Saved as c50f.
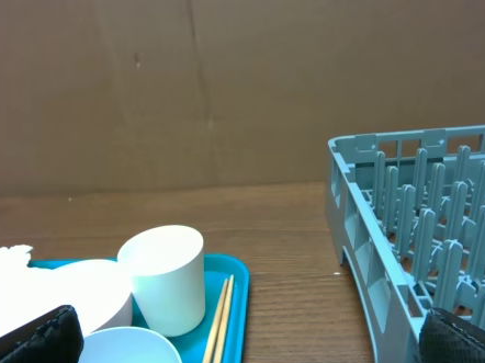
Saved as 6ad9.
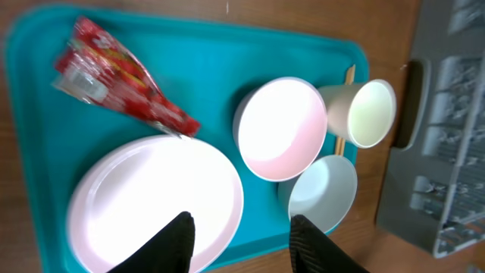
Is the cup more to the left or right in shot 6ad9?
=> right
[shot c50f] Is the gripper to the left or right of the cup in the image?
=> right
